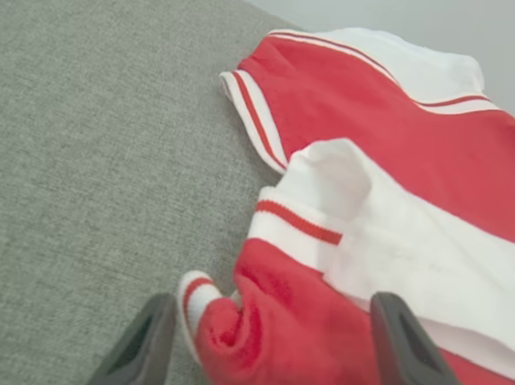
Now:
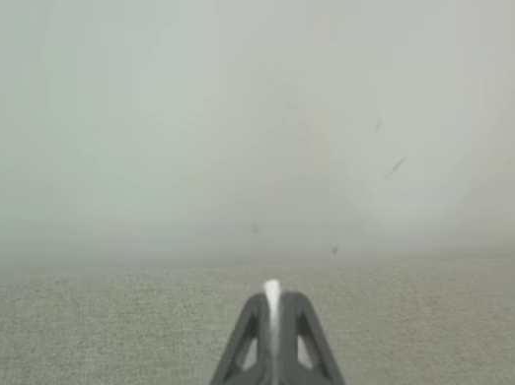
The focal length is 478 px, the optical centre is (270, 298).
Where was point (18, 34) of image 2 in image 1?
out of view
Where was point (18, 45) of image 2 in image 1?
out of view
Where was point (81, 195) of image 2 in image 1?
out of view
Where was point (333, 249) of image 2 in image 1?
hidden
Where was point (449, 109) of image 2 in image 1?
out of view
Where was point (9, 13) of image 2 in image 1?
out of view
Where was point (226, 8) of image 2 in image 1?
out of view
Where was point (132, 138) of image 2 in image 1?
out of view
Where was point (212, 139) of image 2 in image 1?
out of view
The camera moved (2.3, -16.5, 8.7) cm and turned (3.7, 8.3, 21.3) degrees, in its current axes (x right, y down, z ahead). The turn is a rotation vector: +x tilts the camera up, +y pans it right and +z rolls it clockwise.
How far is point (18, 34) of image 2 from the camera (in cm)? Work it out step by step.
Match in image 1: out of view, so can't triangulate
Depth: about 29.2 cm
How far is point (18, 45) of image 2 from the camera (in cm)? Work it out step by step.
Match in image 1: out of view, so can't triangulate
Depth: about 29.6 cm
